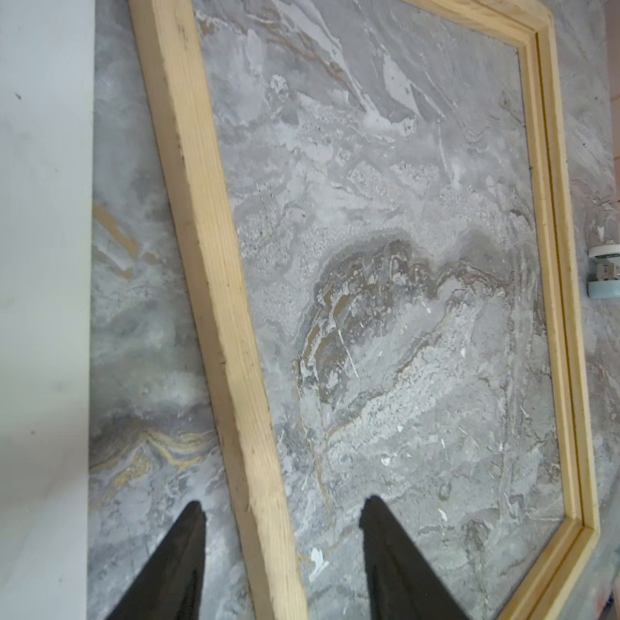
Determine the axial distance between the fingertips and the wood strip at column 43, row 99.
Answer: About 6.5 centimeters.
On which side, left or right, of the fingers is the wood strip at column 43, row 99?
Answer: Hmm, left.
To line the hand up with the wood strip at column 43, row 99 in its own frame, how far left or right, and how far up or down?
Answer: The gripper should go 7.3 centimeters to the left and 9.7 centimeters up.
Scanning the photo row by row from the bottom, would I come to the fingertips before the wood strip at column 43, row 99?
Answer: Yes.
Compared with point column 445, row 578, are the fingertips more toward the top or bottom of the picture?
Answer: The fingertips are closer to the top edge than point column 445, row 578.
